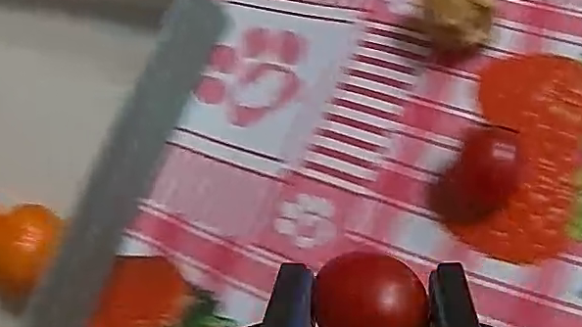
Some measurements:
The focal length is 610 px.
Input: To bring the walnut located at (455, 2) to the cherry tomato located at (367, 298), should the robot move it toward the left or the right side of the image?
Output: left
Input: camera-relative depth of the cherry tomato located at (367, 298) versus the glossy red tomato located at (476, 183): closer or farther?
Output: closer
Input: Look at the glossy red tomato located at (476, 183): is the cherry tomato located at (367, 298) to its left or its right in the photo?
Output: left
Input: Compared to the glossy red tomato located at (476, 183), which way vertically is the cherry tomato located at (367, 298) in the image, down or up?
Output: down
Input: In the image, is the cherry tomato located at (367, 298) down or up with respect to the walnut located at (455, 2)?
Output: down
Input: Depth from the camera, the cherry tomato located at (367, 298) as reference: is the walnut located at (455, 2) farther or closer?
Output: farther
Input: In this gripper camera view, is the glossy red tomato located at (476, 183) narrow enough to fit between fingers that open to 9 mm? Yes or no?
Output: no
